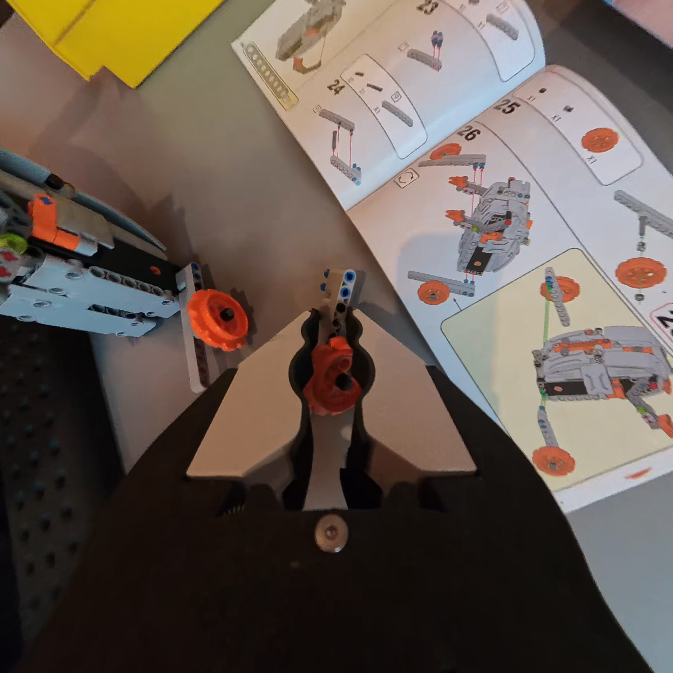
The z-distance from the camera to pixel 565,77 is 137mm.
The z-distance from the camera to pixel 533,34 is 139mm.
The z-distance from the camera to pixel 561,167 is 133mm.
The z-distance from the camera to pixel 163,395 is 202mm.
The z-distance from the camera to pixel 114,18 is 208mm.
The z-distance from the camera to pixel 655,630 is 110mm.
